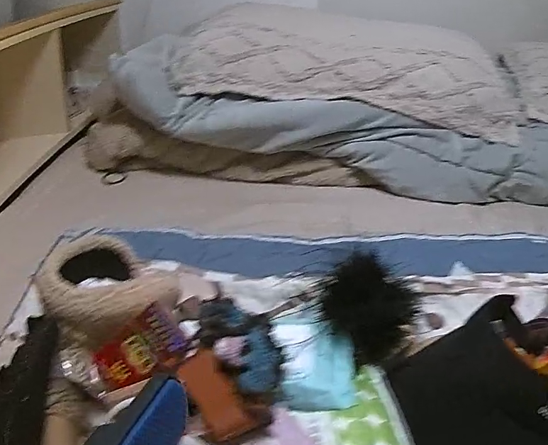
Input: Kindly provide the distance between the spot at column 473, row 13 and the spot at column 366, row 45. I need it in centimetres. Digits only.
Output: 46.7
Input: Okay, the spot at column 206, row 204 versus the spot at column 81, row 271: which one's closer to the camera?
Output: spot at column 81, row 271
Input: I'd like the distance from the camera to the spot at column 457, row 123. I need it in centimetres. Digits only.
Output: 74.0
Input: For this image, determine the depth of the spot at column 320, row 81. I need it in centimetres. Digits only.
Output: 76.7
